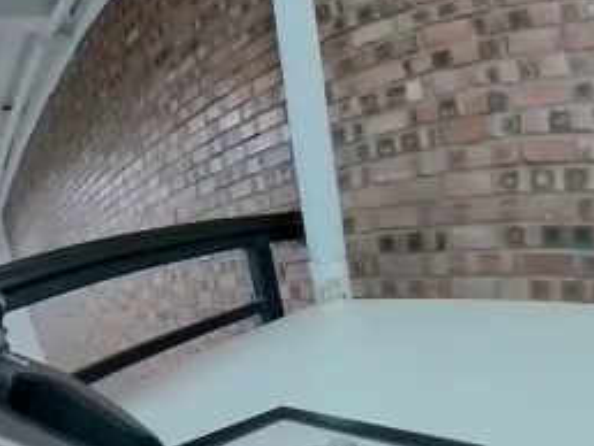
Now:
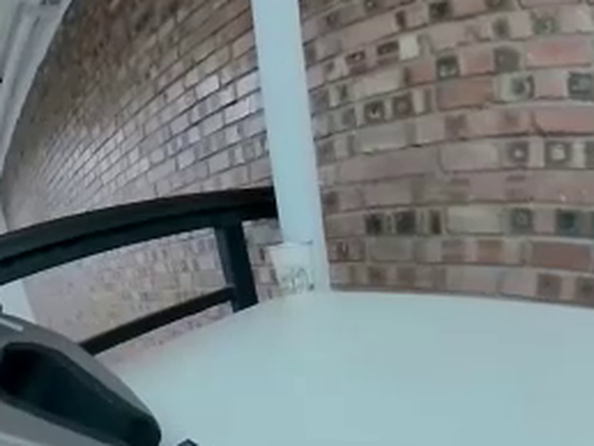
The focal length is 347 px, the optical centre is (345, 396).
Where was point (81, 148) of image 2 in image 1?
[97, 174]
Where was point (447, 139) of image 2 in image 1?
[449, 169]
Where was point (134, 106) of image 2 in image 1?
[154, 136]
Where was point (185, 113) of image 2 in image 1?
[206, 144]
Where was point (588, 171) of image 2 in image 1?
[567, 192]
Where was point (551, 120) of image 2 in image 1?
[535, 152]
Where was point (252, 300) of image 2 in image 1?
[278, 313]
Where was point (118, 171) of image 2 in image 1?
[136, 197]
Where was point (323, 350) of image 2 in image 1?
[374, 338]
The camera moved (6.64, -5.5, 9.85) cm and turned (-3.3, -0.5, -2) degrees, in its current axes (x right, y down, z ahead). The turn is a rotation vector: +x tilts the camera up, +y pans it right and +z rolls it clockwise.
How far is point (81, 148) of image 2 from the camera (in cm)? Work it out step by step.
Match in image 1: (97, 174)
Lens distortion: too large to triangulate
Depth: about 131.9 cm
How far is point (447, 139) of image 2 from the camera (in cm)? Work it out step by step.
Match in image 1: (449, 169)
Lens distortion: too large to triangulate
Depth: about 56.7 cm
